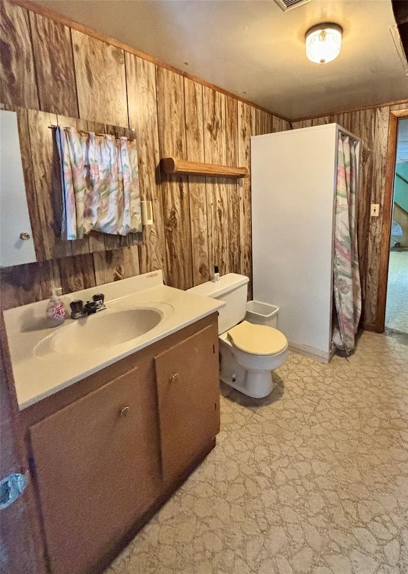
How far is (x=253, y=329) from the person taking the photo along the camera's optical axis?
2.39m

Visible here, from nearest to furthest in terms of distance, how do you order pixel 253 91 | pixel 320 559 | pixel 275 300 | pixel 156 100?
1. pixel 320 559
2. pixel 156 100
3. pixel 253 91
4. pixel 275 300

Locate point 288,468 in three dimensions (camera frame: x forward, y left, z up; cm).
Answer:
(171, -45, -96)

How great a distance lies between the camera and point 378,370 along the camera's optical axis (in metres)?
2.57

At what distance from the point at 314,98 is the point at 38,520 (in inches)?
122

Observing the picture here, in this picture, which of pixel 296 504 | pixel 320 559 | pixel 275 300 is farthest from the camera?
pixel 275 300

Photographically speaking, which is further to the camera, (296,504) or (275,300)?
(275,300)

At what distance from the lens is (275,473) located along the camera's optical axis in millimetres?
1685

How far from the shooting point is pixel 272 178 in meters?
2.71

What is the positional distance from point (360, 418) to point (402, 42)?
6.37 feet

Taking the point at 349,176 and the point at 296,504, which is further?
the point at 349,176

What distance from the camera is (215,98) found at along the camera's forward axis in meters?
2.31

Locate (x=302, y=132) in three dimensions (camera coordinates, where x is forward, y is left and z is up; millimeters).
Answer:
(2469, -755, 1183)

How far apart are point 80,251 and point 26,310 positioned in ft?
1.18

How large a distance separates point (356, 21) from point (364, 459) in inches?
86.2

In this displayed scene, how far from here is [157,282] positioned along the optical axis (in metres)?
2.04

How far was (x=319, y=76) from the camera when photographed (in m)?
2.13

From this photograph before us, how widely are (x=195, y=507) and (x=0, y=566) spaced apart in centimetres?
108

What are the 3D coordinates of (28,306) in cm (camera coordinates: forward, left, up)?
(142, 78, -8)

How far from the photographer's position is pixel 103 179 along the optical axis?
1562 mm

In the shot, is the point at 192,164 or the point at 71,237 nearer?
the point at 71,237

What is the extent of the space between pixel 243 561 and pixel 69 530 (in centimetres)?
70

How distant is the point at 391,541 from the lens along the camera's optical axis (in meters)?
1.33
